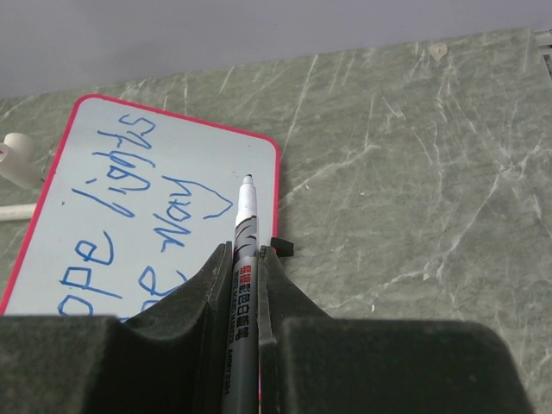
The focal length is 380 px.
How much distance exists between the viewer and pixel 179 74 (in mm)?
692

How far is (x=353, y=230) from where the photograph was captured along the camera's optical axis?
0.500m

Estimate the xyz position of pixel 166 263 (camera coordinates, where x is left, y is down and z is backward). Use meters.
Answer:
(0.125, 0.064, -0.422)

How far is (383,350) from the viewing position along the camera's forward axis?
0.033 meters

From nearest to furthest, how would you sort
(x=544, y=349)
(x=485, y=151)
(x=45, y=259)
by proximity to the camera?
(x=45, y=259) < (x=544, y=349) < (x=485, y=151)

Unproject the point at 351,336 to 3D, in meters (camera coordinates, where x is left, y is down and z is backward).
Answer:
(-0.007, 0.012, -0.034)

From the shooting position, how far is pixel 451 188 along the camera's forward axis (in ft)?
1.634

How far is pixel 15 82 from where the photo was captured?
28.87 inches

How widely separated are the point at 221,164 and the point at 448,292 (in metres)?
0.324

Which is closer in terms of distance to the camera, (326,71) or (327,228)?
(327,228)

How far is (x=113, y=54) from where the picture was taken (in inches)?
26.20

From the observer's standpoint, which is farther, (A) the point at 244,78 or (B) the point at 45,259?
(A) the point at 244,78

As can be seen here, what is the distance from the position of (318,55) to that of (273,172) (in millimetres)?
250

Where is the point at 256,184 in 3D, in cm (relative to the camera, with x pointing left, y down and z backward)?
(2.7, -3.1, -51.0)

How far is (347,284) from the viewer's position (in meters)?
0.472

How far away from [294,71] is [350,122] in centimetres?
14.7

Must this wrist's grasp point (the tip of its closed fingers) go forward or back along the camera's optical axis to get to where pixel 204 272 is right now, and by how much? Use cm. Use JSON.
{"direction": "back", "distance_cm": 4.0}

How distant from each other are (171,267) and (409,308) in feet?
0.924

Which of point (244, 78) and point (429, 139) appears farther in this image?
point (244, 78)

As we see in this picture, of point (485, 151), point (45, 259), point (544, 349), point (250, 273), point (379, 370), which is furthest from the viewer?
point (485, 151)

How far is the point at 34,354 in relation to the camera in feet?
0.105

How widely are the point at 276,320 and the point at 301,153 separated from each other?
50.3cm

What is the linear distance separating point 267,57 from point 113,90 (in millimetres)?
309

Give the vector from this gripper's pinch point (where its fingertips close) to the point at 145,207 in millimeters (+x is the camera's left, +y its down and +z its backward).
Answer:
(145, -18, -292)

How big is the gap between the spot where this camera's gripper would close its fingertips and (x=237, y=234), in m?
0.008

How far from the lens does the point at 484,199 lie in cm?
48.4

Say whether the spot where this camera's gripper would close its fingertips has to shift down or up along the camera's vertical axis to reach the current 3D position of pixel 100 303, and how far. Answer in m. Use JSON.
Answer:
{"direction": "down", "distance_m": 0.082}
